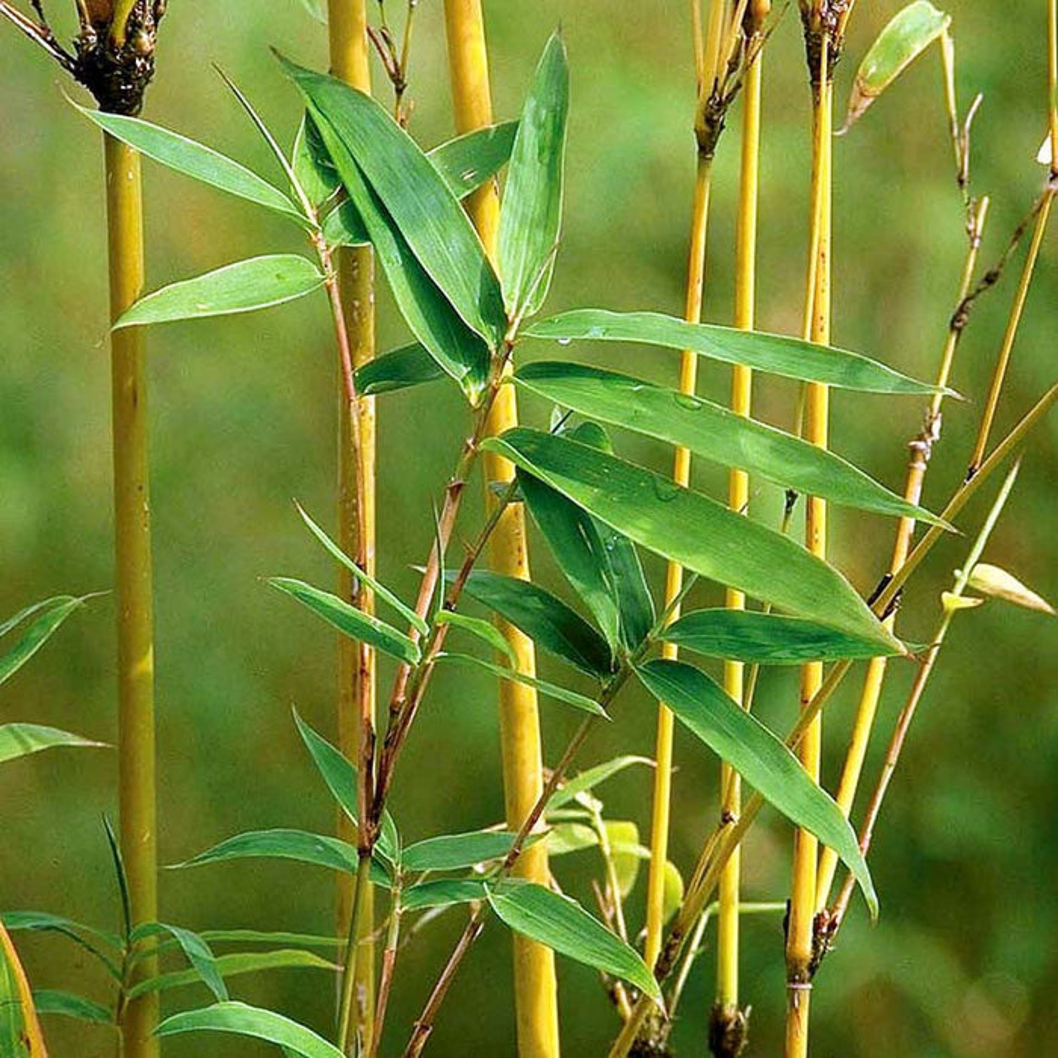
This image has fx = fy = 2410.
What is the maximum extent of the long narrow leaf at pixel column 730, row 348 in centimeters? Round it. 11 centimetres
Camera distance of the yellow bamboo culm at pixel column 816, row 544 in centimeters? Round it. 77 centimetres
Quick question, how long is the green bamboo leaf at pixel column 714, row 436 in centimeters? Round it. 11 centimetres
